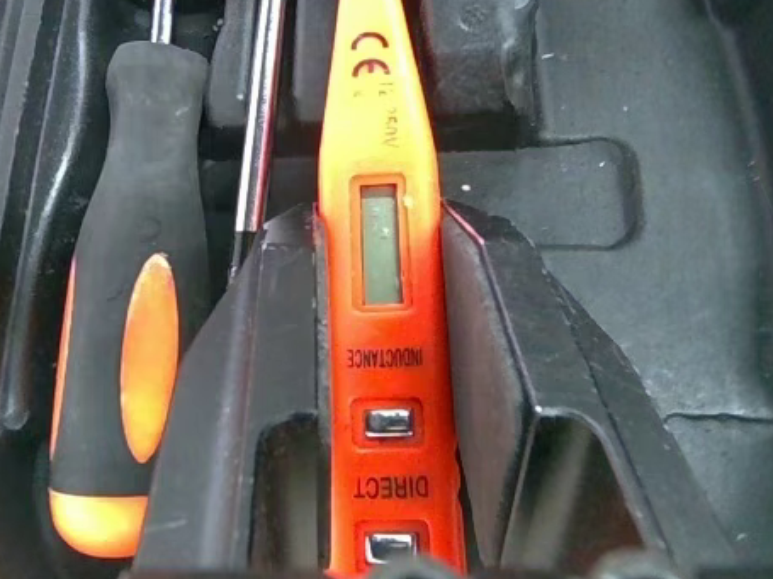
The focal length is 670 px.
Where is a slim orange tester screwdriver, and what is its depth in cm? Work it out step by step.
Position in the image: (379, 223)
Edge pixels: (319, 205), (440, 202)
Size in the image = √((440 − 319)² + (205 − 202)²) = 121 px
Actual size ≈ 1.7 cm
Depth = focal length × actual size ÷ size in the image = 670 × 1.7 ÷ 121 = 9.4 cm
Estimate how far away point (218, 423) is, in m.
0.06
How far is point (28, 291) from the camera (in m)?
0.11
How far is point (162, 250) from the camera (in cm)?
10.5
